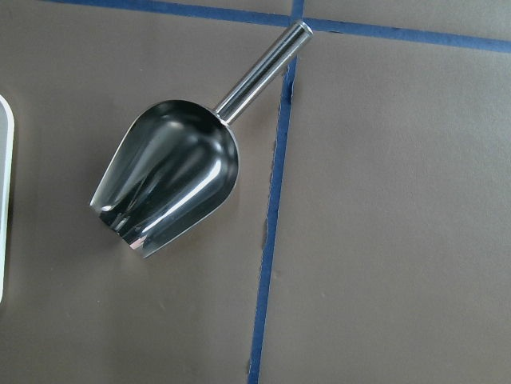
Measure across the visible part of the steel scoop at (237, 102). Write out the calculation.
Real size ≈ 23.5 cm
Opposite edges: (111, 228), (310, 30)
Apparent size = sqrt((310 - 111)^2 + (228 - 30)^2) = 281 px
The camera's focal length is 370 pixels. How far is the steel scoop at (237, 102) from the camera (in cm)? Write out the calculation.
Depth = focal length * real size / apparent size = 370 * 23.5 / 281 = 30.9 cm
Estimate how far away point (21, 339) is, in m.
0.355
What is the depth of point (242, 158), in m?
0.340
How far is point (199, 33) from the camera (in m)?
0.331
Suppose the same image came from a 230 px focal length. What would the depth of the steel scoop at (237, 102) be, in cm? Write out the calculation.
Depth = focal length * real size / apparent size = 230 * 23.5 / 281 = 19.2 cm
